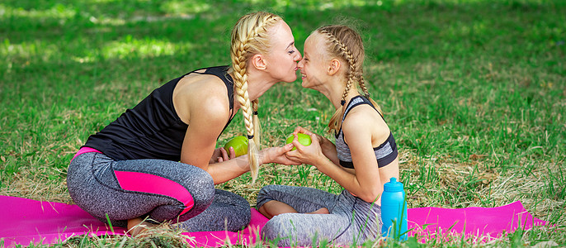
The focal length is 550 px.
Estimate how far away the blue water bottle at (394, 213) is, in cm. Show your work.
Endpoints: (393, 177), (395, 239)
Physical size: about 32.5 cm
Size in pixels = sqrt((395 - 393)^2 + (239 - 177)^2) = 62 px
Depth = focal length * physical size / size in pixels = 550 * 32.5 / 62 = 288.3 cm
